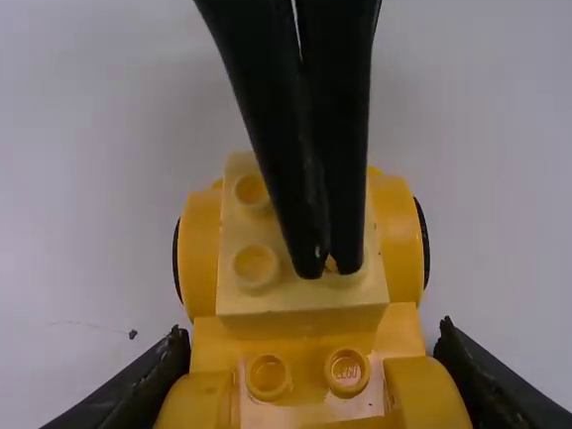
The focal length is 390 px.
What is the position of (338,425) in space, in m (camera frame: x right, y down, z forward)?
(0.010, 0.041, 0.075)

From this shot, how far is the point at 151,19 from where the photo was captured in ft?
0.63

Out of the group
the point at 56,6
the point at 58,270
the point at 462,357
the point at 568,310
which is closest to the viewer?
the point at 462,357

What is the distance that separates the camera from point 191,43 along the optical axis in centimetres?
18.0

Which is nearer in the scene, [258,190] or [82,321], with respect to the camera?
[258,190]

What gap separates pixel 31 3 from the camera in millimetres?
209

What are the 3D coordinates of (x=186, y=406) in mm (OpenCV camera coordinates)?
(-18, 35, 71)

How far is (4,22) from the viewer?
20.1cm

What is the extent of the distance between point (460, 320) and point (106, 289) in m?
0.10

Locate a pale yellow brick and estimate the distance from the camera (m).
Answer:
(250, 297), 0.073 m

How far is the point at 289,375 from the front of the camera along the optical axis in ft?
0.25

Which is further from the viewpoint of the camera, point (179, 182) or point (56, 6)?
point (56, 6)

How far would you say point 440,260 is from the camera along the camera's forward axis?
0.12m

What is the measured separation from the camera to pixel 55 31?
0.19 meters

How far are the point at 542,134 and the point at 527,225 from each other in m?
0.04

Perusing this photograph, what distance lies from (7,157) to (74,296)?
0.07m

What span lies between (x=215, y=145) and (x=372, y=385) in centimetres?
10.1

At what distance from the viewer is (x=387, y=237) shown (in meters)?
0.09
